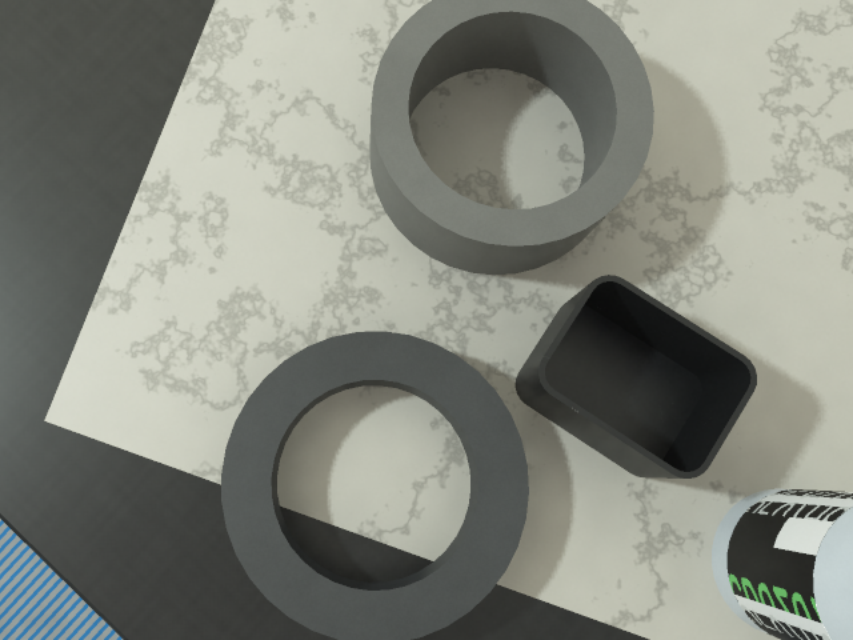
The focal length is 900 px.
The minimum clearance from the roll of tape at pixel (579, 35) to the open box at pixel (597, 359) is 18 mm.
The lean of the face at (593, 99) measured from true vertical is 0°.
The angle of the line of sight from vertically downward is 10°.
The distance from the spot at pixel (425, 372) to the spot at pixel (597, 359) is 74 mm.
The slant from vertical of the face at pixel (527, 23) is 0°.
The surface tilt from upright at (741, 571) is 0°.
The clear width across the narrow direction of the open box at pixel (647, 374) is 45 mm.
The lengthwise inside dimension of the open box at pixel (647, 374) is 63 mm.
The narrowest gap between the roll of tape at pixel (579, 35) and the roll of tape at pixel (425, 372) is 36 mm.
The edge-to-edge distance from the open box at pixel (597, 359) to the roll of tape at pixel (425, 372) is 11 mm.
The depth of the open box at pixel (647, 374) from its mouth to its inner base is 45 mm.
